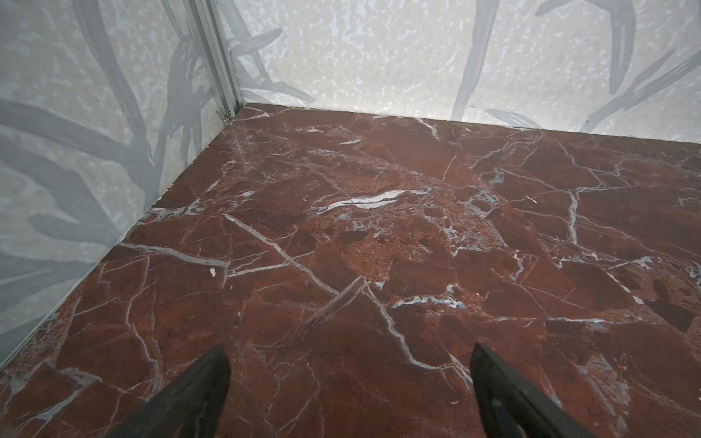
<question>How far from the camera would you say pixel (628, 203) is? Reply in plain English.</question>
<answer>Relative to the camera, pixel (628, 203) sits at a depth of 0.27 meters.</answer>
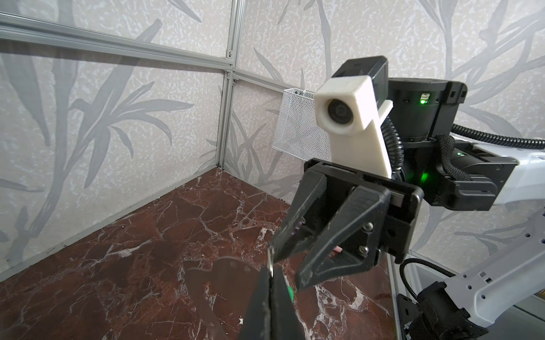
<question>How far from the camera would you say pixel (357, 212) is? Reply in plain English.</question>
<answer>Relative to the camera, pixel (357, 212) sits at a depth of 0.13 meters.</answer>
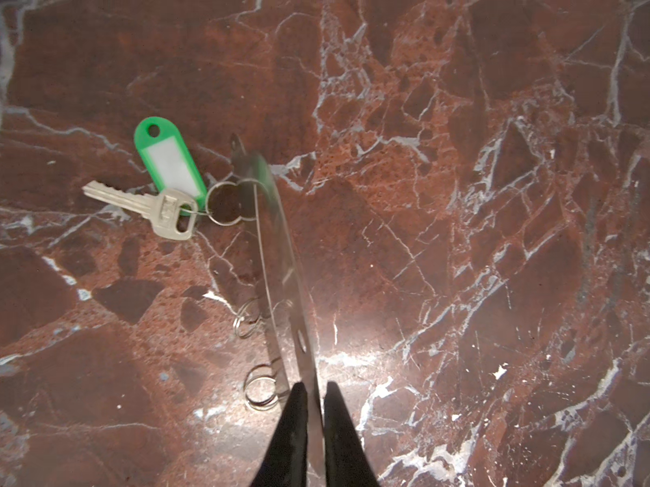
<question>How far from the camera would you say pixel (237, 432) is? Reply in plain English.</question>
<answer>Relative to the camera, pixel (237, 432) sits at a depth of 0.17 meters.</answer>
